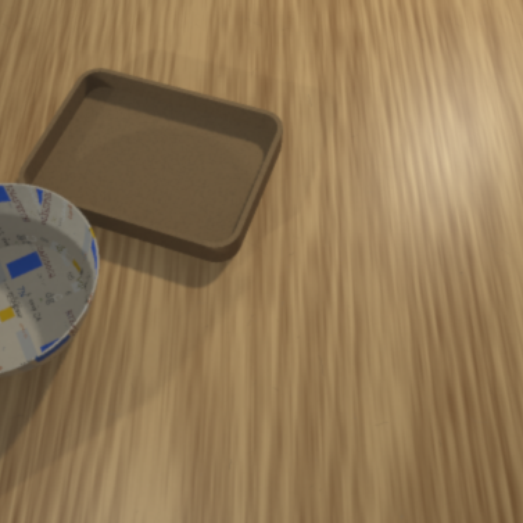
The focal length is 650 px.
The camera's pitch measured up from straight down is 29 deg.
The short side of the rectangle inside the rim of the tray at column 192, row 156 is 111 mm.
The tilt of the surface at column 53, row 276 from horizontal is 0 deg.
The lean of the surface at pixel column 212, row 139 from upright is 90 deg.
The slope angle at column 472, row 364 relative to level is 0 deg.
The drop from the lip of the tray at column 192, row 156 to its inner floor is 16 mm.
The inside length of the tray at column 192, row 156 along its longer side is 150 mm.
